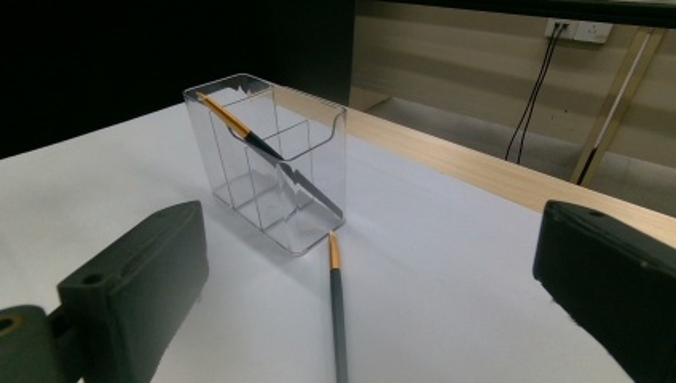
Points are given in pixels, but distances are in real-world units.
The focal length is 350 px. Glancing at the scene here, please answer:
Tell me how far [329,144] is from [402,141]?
0.765 feet

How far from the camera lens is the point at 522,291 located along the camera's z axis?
0.232 meters

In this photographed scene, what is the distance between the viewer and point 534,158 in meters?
1.429

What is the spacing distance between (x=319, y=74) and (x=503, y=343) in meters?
1.169

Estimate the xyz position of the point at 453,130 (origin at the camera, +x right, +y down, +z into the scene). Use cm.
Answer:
(53.2, -28.0, 159.0)

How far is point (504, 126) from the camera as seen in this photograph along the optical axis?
1359 millimetres

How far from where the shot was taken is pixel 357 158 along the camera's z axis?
0.373 m

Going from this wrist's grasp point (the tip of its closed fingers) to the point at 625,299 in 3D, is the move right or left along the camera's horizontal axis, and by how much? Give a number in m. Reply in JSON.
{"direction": "right", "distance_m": 0.048}

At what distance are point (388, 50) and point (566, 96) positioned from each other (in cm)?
72.0

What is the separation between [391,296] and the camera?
23.2 cm

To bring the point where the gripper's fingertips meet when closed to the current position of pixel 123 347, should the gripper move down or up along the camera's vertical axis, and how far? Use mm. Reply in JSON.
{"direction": "down", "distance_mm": 17}

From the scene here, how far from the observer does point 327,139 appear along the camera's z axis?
0.764 ft

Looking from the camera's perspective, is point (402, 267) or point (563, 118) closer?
point (402, 267)

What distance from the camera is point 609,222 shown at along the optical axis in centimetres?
7.5

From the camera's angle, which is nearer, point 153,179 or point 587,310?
point 587,310

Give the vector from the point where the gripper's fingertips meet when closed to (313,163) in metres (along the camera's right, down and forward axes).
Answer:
(-0.025, -0.025, 0.119)

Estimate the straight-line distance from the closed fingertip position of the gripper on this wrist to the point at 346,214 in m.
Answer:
0.188

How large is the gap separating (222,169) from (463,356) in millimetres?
217

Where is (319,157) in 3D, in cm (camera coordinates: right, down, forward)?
(-1.2, -2.3, 23.3)

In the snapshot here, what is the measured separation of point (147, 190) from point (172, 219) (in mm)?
307

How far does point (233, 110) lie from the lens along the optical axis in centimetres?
27.7

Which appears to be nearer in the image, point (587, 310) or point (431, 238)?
point (587, 310)

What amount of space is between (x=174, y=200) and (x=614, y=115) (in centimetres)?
137.2

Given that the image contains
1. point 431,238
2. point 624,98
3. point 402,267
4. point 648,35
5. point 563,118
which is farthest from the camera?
point 563,118

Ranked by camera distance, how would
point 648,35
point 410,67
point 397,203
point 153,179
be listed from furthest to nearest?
1. point 410,67
2. point 648,35
3. point 153,179
4. point 397,203

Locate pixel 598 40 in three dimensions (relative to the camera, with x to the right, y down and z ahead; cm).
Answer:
(80.0, -46.1, 105.4)

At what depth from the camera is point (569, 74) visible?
1.150 metres
